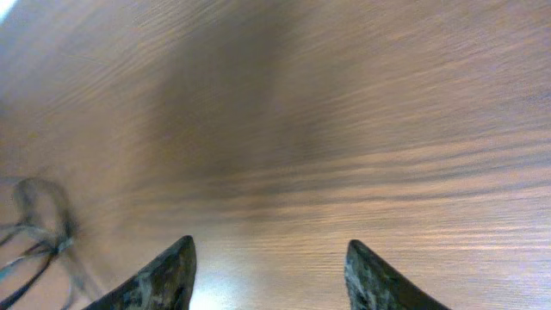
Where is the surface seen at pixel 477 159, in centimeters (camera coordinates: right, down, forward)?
(10.3, 0.3, 14.0)

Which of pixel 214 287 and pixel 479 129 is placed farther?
pixel 214 287

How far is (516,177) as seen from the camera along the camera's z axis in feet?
0.434

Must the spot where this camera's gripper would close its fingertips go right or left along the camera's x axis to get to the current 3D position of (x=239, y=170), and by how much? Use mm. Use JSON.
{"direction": "left", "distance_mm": 26}

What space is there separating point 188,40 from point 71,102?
9.24 inches

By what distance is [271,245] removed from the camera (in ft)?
0.672

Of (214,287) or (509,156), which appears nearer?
(509,156)

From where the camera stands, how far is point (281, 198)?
7.90 inches

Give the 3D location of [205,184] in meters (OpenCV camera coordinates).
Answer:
(-0.058, 0.027, 0.241)

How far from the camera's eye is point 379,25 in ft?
0.544

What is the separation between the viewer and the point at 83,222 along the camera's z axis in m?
0.356

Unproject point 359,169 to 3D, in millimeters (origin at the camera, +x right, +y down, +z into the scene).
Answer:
(53, 9, 172)

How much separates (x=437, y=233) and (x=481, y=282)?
0.029 m

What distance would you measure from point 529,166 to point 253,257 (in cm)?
17.5

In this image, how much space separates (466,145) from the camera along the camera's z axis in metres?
0.143

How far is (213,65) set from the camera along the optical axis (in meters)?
0.236

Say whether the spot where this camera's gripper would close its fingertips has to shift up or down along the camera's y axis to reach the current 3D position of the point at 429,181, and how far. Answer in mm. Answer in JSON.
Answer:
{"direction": "up", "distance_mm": 20}

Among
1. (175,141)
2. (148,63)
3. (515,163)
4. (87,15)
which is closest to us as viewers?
(515,163)

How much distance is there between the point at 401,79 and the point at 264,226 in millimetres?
135

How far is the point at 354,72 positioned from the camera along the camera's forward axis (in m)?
0.173

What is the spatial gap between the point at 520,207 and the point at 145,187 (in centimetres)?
29.4

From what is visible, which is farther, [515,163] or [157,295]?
[515,163]

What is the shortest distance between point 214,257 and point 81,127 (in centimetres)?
26.5

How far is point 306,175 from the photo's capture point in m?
0.190

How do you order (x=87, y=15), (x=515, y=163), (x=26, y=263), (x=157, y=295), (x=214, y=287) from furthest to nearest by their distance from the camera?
(x=26, y=263), (x=87, y=15), (x=214, y=287), (x=515, y=163), (x=157, y=295)

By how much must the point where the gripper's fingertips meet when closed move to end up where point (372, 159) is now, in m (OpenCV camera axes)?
(0.060, -0.031, 0.073)

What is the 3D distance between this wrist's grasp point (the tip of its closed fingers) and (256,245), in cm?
12.3
